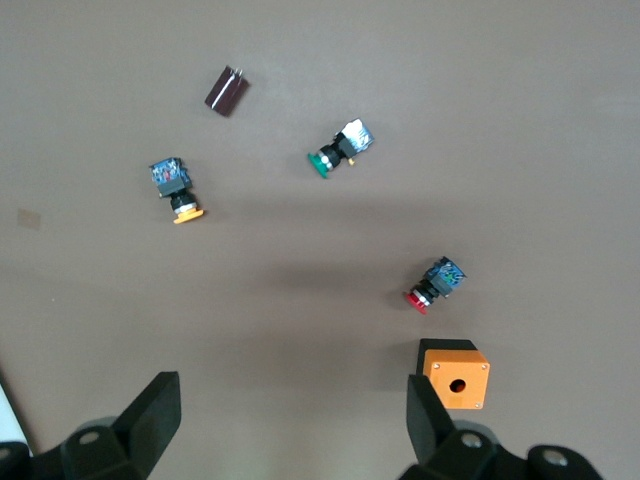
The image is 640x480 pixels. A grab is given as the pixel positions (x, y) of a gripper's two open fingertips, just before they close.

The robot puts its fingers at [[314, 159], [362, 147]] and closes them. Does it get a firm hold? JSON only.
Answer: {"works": false, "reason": "too_narrow"}

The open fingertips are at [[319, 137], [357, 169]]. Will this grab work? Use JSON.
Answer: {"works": true}

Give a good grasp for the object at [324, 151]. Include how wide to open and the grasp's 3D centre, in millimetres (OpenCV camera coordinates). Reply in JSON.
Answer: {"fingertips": [[327, 130], [356, 170]], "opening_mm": 61, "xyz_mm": [24, -114, 485]}

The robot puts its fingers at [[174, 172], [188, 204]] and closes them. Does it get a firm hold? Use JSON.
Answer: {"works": false, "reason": "too_narrow"}

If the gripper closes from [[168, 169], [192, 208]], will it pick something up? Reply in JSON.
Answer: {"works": false, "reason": "too_narrow"}

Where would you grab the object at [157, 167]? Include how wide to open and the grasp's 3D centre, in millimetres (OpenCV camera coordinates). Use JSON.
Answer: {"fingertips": [[167, 154], [195, 220]], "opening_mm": 90, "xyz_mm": [-180, -68, 495]}

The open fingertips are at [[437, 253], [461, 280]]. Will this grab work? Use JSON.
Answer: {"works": true}

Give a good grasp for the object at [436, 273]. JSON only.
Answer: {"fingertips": [[417, 260], [454, 297]]}

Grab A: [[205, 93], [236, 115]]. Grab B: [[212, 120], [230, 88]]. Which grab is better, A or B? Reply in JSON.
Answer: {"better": "A", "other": "finger_hits_object"}

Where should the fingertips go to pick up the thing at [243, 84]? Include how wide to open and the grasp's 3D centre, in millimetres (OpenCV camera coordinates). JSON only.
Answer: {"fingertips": [[211, 79], [245, 106]], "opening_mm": 51, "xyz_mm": [-114, -180, 468]}

